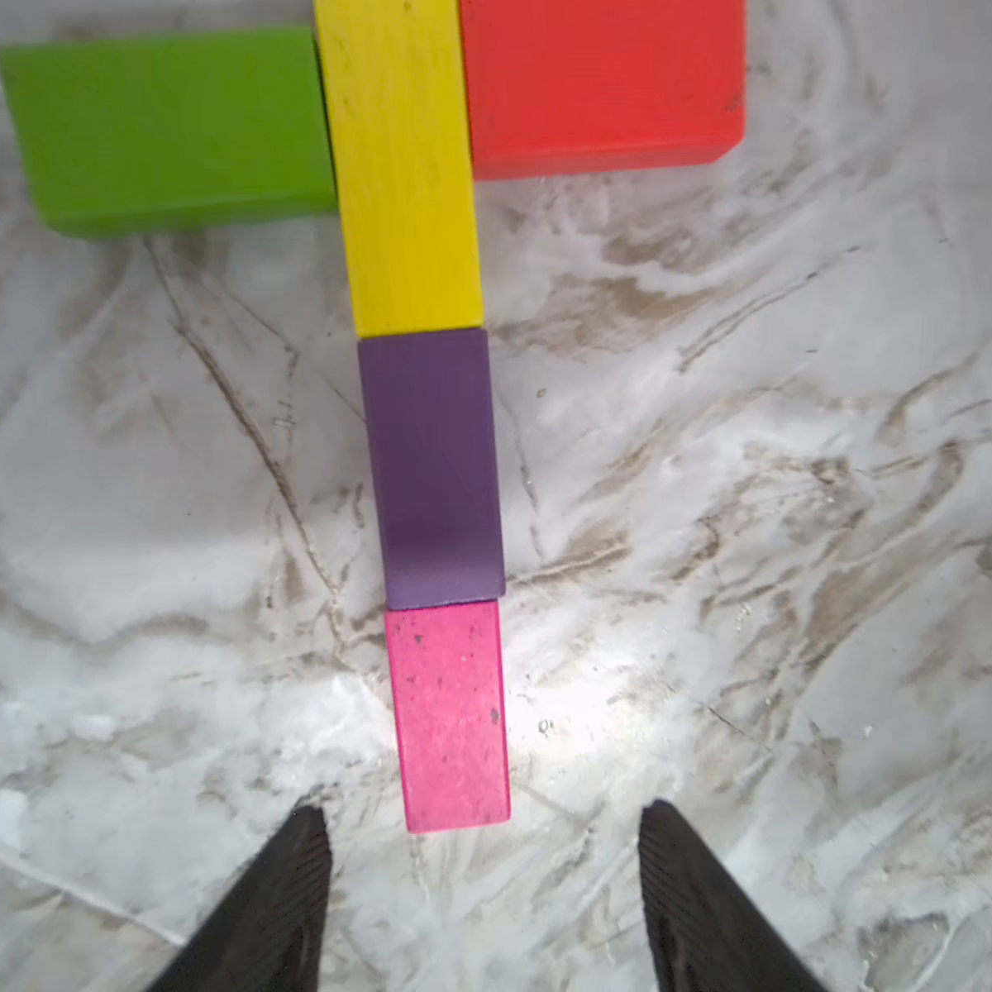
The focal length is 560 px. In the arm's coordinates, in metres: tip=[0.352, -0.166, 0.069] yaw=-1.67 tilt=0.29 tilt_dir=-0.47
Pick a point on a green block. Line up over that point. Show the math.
Green block: pixel (171, 129)
Going straight down, the gripper lands at: (464, 682)
Gap right in the picture: about -0.059 m
Gap up in the picture: about 0.118 m
Picture right, in the arm's axes = (cos(yaw), sin(yaw)) = (cos(-1.67), sin(-1.67)) = (-0.099, -0.995)
Picture up, in the arm's axes = (-sin(yaw), cos(yaw)) = (0.995, -0.099)
Move = gap right * picture right + gap up * picture up = -0.059 * (-0.099, -0.995) + 0.118 * (0.995, -0.099) = (0.123, 0.047) m
Goal = tip + move = (0.352, -0.166) + (0.123, 0.047) = (0.475, -0.119) m
Distance to move = sqrt(0.123^2 + 0.047^2) = 0.132 m
Lined up to begin with (within 0.02 m)? 0.132 >= 0.02, so no
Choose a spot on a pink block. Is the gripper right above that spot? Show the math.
Pink block: pixel (451, 716)
Going straight down, the gripper lands at: (464, 682)
Gap right in the picture: about -0.003 m
Gap up in the picture: about -0.008 m
Picture right, in the arm's axes = (cos(yaw), sin(yaw)) = (cos(-1.67), sin(-1.67)) = (-0.099, -0.995)
Picture up, in the arm's axes = (-sin(yaw), cos(yaw)) = (0.995, -0.099)
Move = gap right * picture right + gap up * picture up = -0.003 * (-0.099, -0.995) + (-0.008) * (0.995, -0.099) = (-0.008, 0.004) m
Goal = tip + move = (0.352, -0.166) + (-0.008, 0.004) = (0.344, -0.162) m
Distance to move = sqrt((-0.008)^2 + 0.004^2) = 0.009 m
Lined up (within 0.02 m)? 0.009 < 0.02, so yes
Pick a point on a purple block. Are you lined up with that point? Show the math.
Purple block: pixel (436, 467)
Going straight down, the gripper lands at: (464, 682)
Gap right in the picture: about -0.006 m
Gap up in the picture: about 0.053 m
Picture right, in the arm's axes = (cos(yaw), sin(yaw)) = (cos(-1.67), sin(-1.67)) = (-0.099, -0.995)
Picture up, in the arm's axes = (-sin(yaw), cos(yaw)) = (0.995, -0.099)
Move = gap right * picture right + gap up * picture up = -0.006 * (-0.099, -0.995) + 0.053 * (0.995, -0.099) = (0.053, 0.001) m
Goal = tip + move = (0.352, -0.166) + (0.053, 0.001) = (0.405, -0.165) m
Distance to move = sqrt(0.053^2 + 0.001^2) = 0.053 m
Lined up (within 0.02 m)? 0.053 >= 0.02, so no
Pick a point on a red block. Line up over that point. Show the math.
Red block: pixel (605, 81)
Going straight down, the gripper lands at: (464, 682)
Gap right in the picture: about 0.031 m
Gap up in the picture: about 0.130 m
Picture right, in the arm's axes = (cos(yaw), sin(yaw)) = (cos(-1.67), sin(-1.67)) = (-0.099, -0.995)
Picture up, in the arm's axes = (-sin(yaw), cos(yaw)) = (0.995, -0.099)
Move = gap right * picture right + gap up * picture up = 0.031 * (-0.099, -0.995) + 0.130 * (0.995, -0.099) = (0.126, -0.044) m
Goal = tip + move = (0.352, -0.166) + (0.126, -0.044) = (0.478, -0.210) m
Distance to move = sqrt(0.126^2 + (-0.044)^2) = 0.133 m
Lined up to begin with (within 0.02 m)? 0.133 >= 0.02, so no
